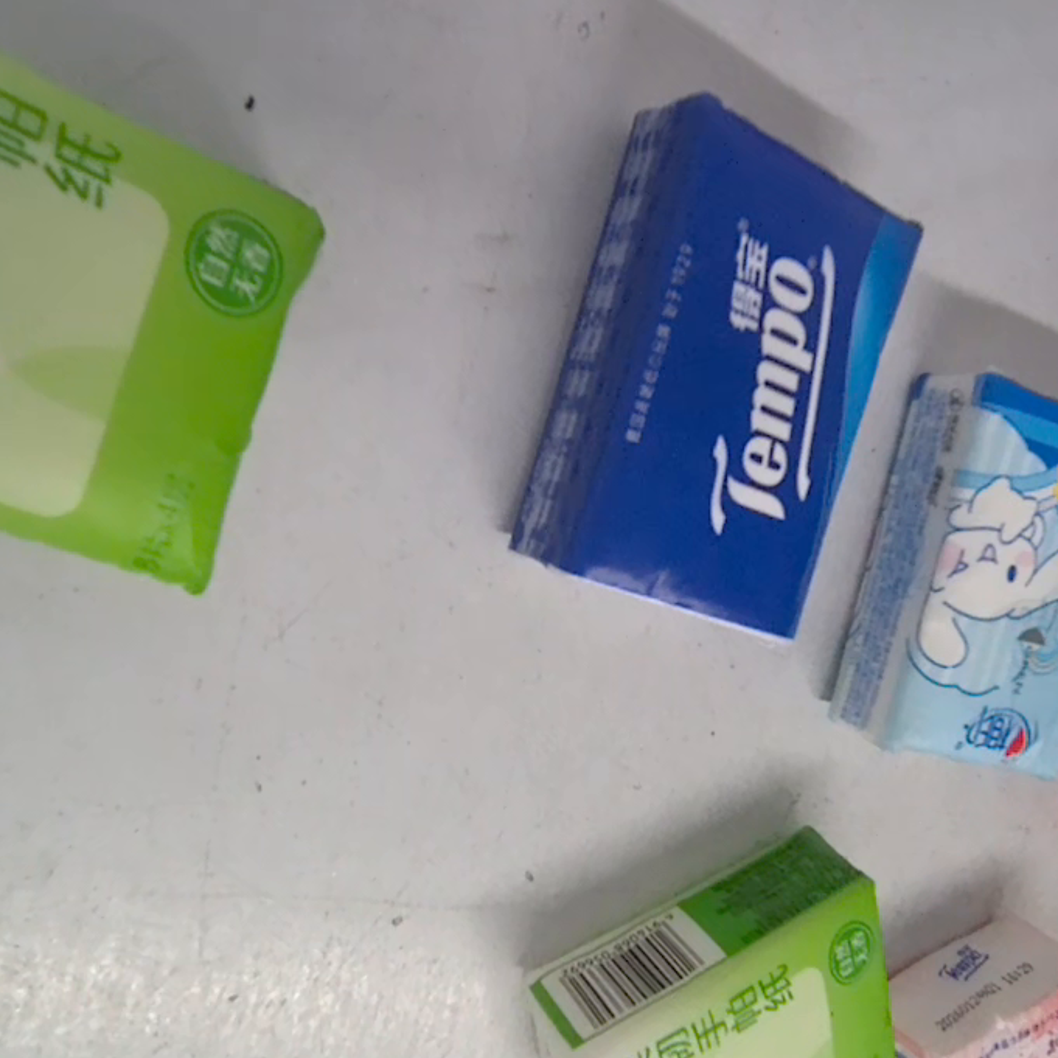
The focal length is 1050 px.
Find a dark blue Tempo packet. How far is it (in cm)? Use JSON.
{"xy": [744, 288], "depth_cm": 16.8}
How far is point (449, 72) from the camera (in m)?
0.17
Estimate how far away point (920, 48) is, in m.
0.21
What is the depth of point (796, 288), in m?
0.17
